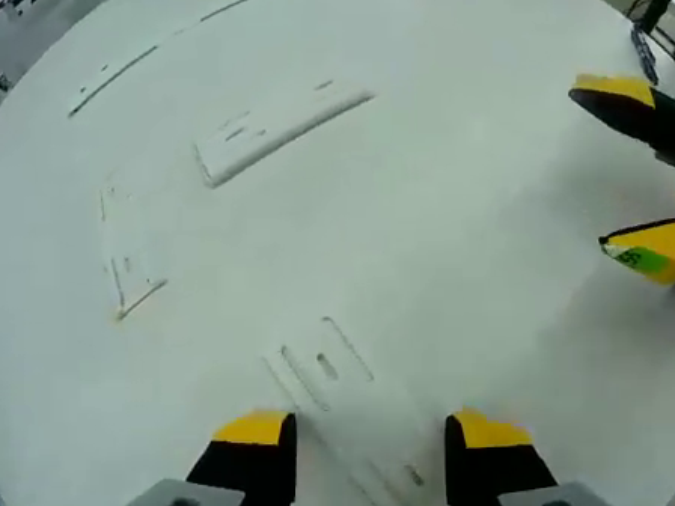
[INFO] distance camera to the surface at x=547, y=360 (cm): 11
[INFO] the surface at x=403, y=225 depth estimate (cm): 14
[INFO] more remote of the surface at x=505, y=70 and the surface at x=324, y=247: surface at x=505, y=70
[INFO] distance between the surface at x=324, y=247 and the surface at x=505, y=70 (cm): 18
